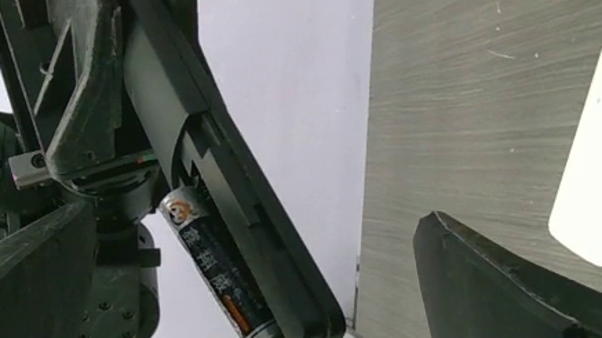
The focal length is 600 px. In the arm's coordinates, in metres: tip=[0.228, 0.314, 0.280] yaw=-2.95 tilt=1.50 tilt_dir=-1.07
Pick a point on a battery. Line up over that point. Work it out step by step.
Battery: pixel (200, 228)
Where the gripper would land: right of the picture
Error right in the picture ≈ 0.010 m (measured in the arm's xy plane; from this camera angle, the point appears left of the landing spot)
Error up in the picture ≈ -0.005 m
Picture right, in the arm's axes = (cos(yaw), sin(yaw)) = (cos(-2.95), sin(-2.95)) = (-0.982, -0.190)
Picture up, in the arm's axes = (-sin(yaw), cos(yaw)) = (0.190, -0.982)
Move = error right · picture right + error up · picture up = 0.010 · (-0.982, -0.190) + (-0.005) · (0.190, -0.982) = (-0.011, 0.003) m
Target = tip + move = (0.228, 0.314) + (-0.011, 0.003) = (0.217, 0.317) m
Length of the move = √((-0.011)² + 0.003²) = 0.011 m
Already lined up (within 0.02 m)? 0.011 < 0.02, so yes
